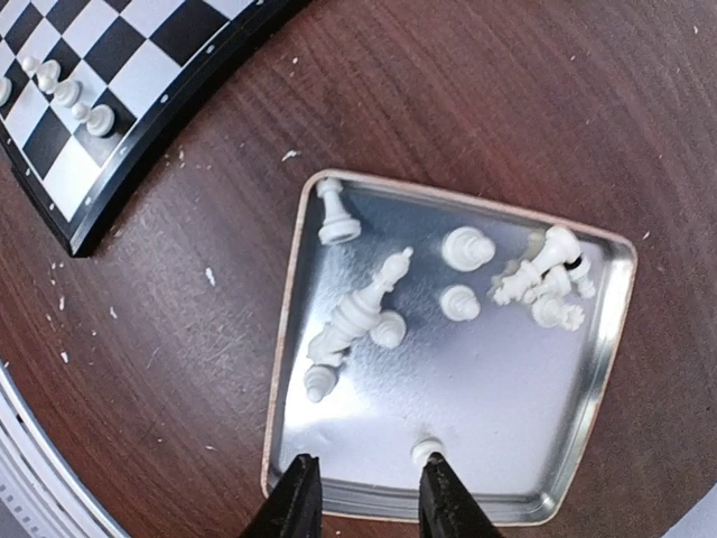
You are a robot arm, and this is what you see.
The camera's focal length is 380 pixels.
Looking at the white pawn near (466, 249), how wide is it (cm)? That'd be about 2.1 cm.
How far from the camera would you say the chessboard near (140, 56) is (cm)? Its depth is about 14.7 cm.
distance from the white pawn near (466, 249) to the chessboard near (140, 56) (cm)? It's about 18.6 cm.
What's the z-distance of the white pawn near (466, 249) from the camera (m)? 0.166 m, roughly.
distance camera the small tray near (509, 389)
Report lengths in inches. The depth is 7.0 in.
